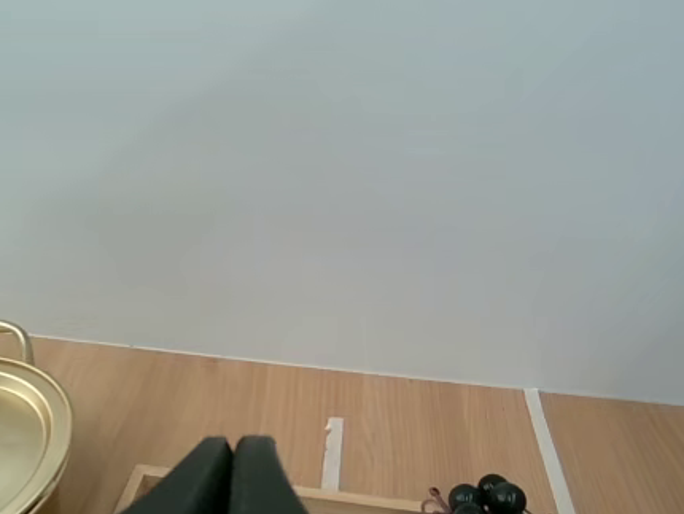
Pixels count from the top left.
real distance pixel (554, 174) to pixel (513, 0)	118 mm
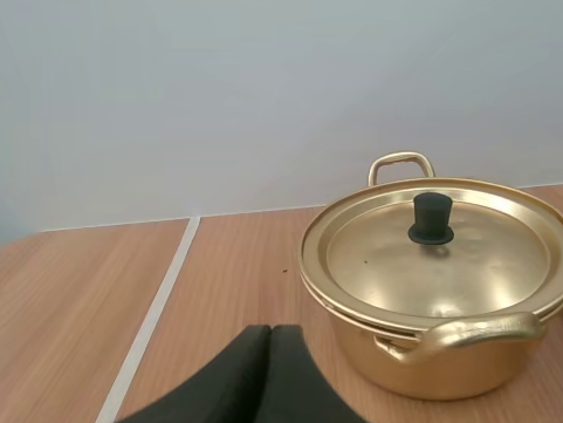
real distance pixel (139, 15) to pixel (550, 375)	424 mm
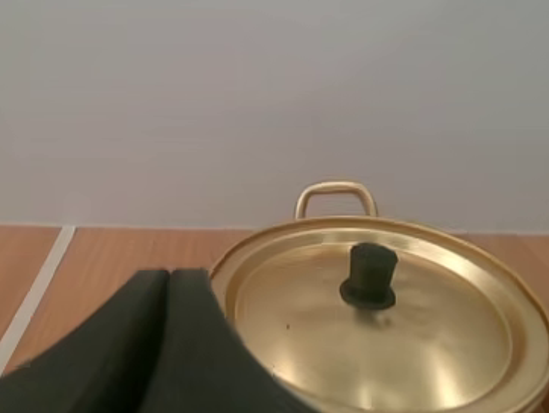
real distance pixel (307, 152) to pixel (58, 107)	203 mm
